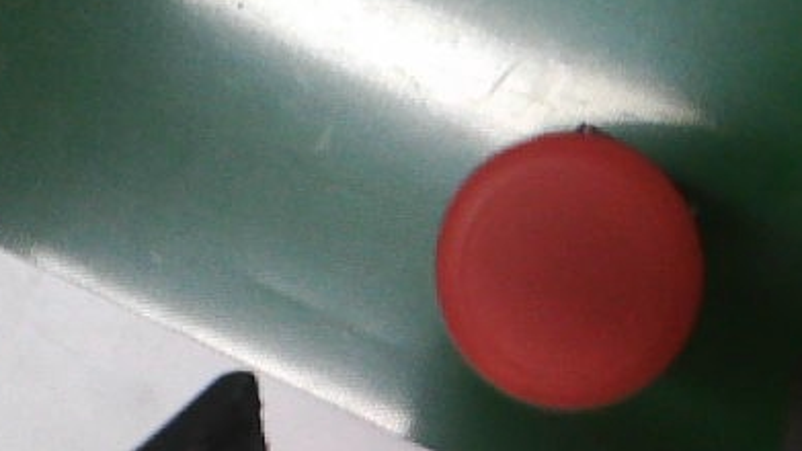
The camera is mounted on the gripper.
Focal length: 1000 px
width of the red button in scene: 37 mm.
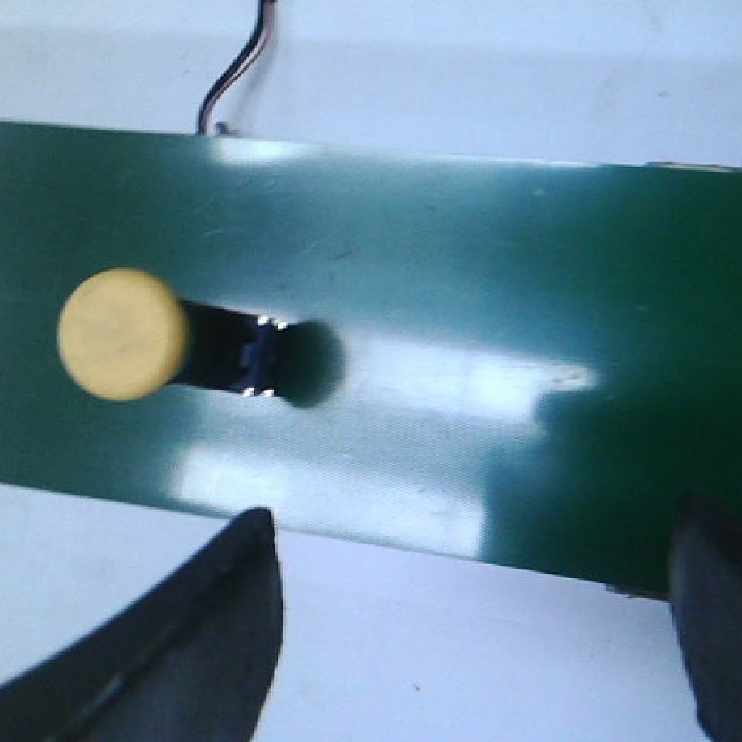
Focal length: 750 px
width of the yellow button at column 124, row 333 in scene: 28 mm.
